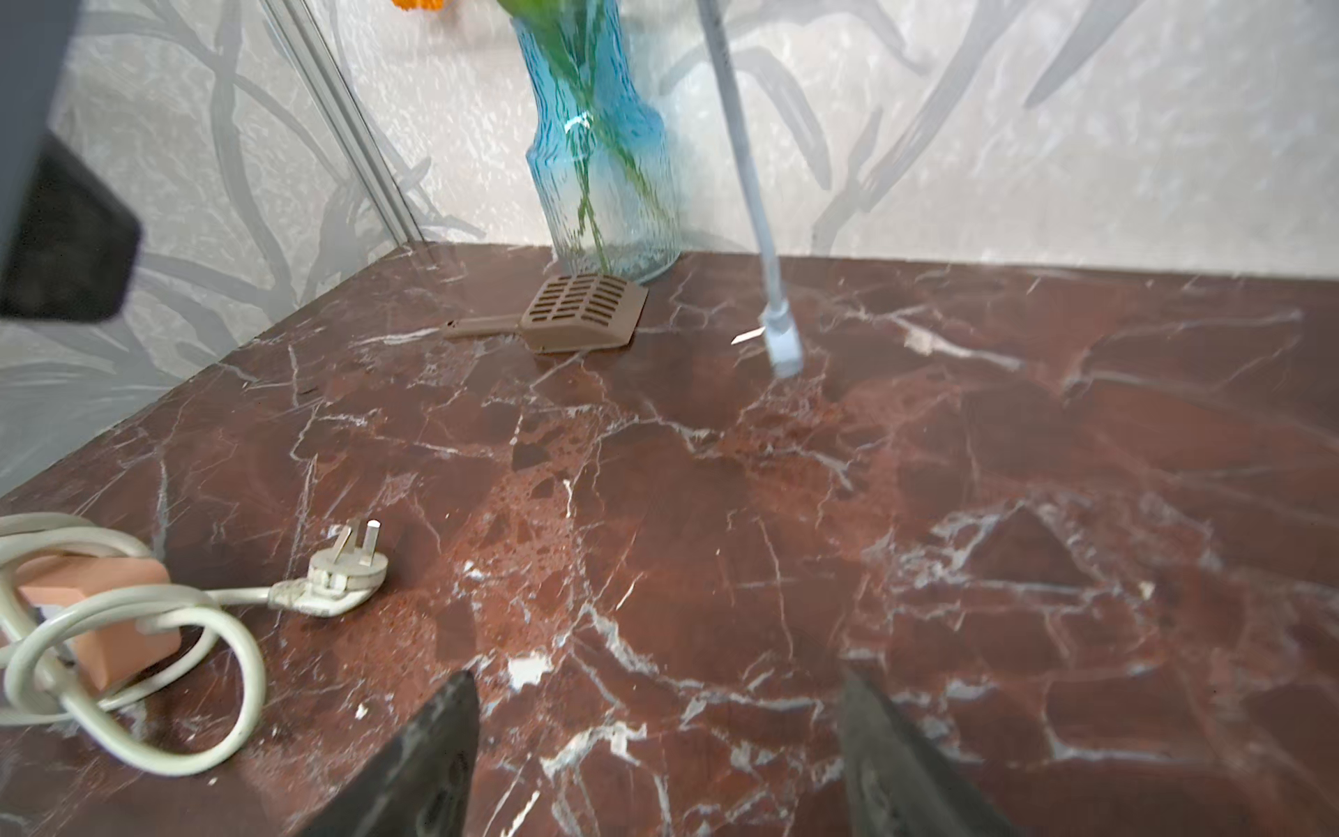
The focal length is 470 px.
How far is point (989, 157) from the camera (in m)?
0.346
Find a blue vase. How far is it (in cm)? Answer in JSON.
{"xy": [597, 158], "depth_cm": 39.5}
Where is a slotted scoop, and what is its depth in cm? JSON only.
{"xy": [583, 312], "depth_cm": 37.7}
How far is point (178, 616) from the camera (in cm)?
21.7
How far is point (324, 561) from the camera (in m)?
0.238
